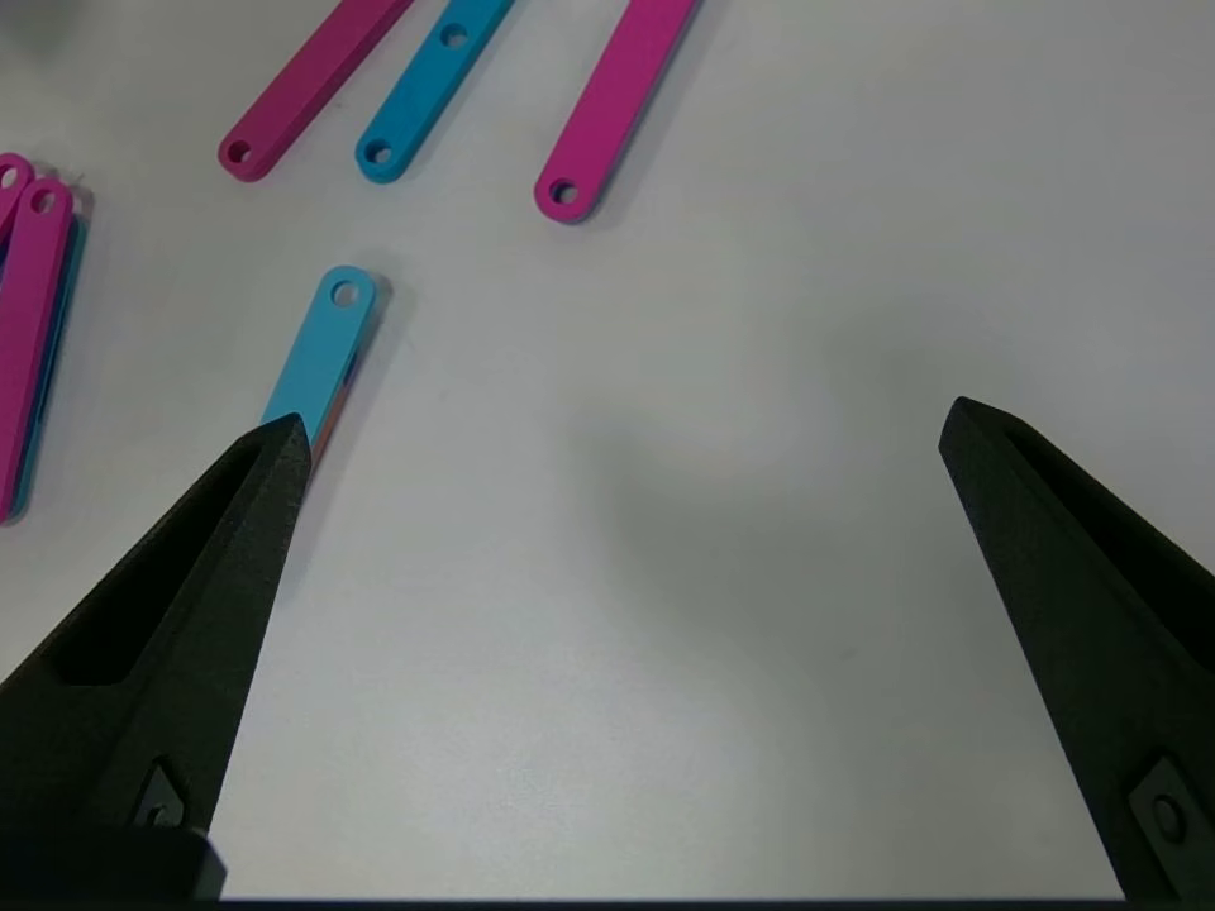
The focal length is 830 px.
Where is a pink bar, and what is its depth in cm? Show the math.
Pixel: (615, 96)
Edges: (583, 88), (638, 117)
Span in pixels = sqrt((638 - 583)^2 + (117 - 88)^2) = 62 px
Real span: about 2.1 cm
Depth = focal length * real span / span in pixels = 830 * 2.1 / 62 = 28.1 cm
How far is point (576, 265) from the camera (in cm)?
27.8
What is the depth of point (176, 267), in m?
0.30
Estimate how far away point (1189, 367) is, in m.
0.25
